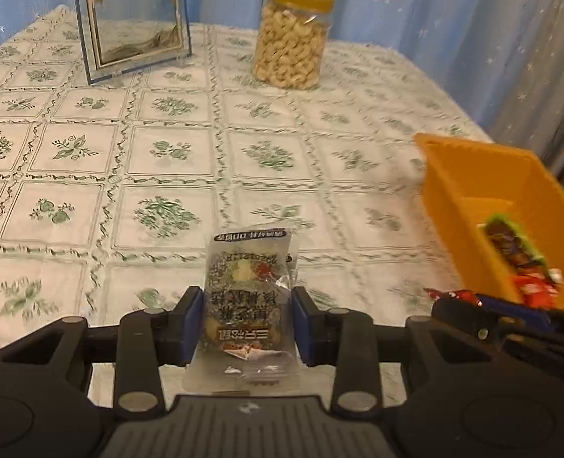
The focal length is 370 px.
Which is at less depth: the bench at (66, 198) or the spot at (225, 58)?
the bench at (66, 198)
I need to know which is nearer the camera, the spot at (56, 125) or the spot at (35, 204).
the spot at (35, 204)
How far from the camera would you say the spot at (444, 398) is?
61 millimetres
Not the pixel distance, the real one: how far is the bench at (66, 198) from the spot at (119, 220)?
57 millimetres
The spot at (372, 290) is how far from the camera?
295 millimetres
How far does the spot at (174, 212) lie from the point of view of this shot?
305 millimetres
